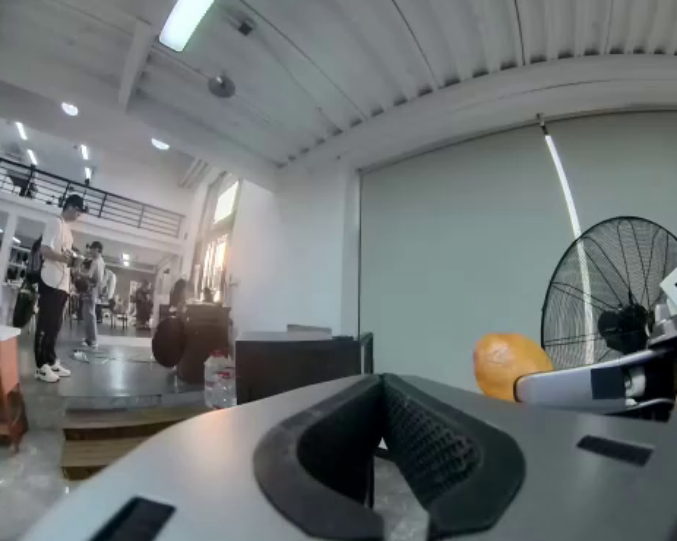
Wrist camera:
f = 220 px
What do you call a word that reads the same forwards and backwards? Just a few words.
A palindrome
Can you tell if the spot at 459,313 is more than 0.9 metres away from the camera? True or false?
True.
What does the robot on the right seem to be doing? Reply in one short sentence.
It seems to be handling a round orange fruit with its gripper.
Between the food at 511,364 and the spot at 297,361, what's closest to the camera? Tell me briefly.
Closer: the food
Give me the range from the camera to the spot at 508,322. Tell me briefly.
Estimated at 1.27 metres.
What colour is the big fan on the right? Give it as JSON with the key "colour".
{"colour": "black"}
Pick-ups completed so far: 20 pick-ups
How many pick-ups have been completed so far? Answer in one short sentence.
So far, 20 pick-ups have been completed.
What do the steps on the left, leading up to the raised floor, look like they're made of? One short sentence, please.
The steps look like they are made of wood.
